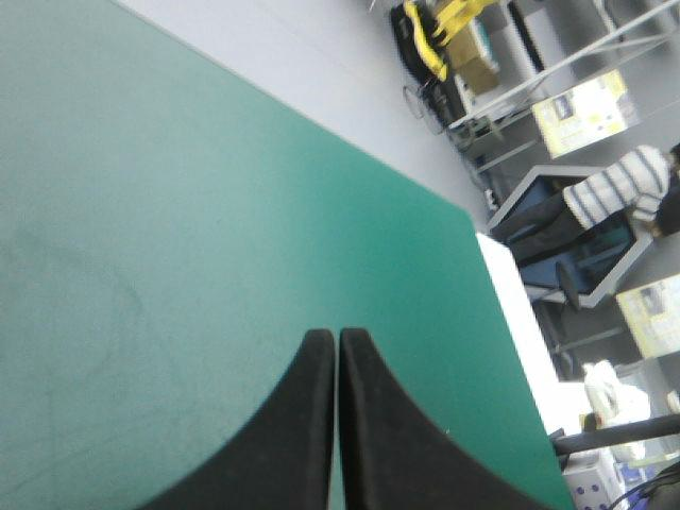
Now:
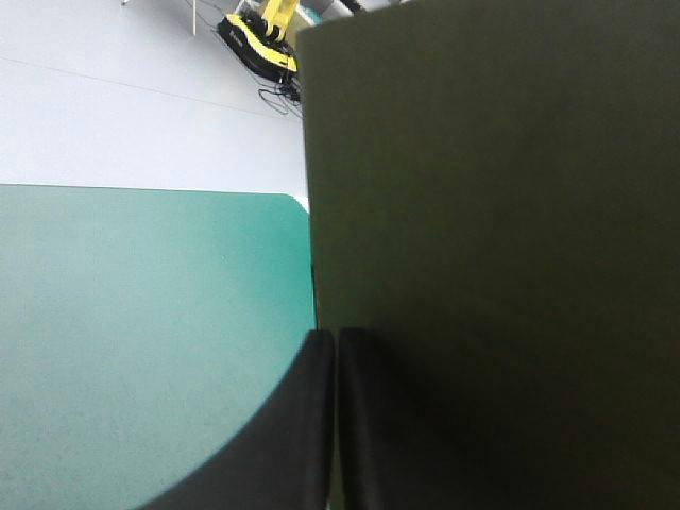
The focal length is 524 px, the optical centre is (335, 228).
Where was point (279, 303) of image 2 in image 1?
[459, 323]
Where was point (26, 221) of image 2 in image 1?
[314, 165]
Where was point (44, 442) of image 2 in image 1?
hidden
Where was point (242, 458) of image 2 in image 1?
on the gripper
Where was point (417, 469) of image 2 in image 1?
on the gripper
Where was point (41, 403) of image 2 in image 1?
hidden
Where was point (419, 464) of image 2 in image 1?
on the gripper
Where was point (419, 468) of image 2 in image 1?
on the gripper
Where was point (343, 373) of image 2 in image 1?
on the gripper
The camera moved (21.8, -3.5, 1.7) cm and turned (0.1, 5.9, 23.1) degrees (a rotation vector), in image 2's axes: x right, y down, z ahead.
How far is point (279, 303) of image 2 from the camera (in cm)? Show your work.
Same point in image 1: (459, 323)
Lens distortion: small
With the camera's turn undone = (459, 323) rotated by (-0.1, -5.9, -23.1) degrees = (431, 277)
Disparity in x = 431 − 279 = 152 px
Pixels from centre = 431 − 335 = 96 px
Depth = (focal length × move right − pixels from centre × move ahead) / disparity = (524 × 21.8 − 96 × 1.7) / 152 = (11423.2 − 163.2) / 152 = 11260 / 152 = 74.1 cm
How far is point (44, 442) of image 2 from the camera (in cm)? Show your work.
Same point in image 1: hidden, so can't triangulate
Estimated depth ≈ 41.9 cm
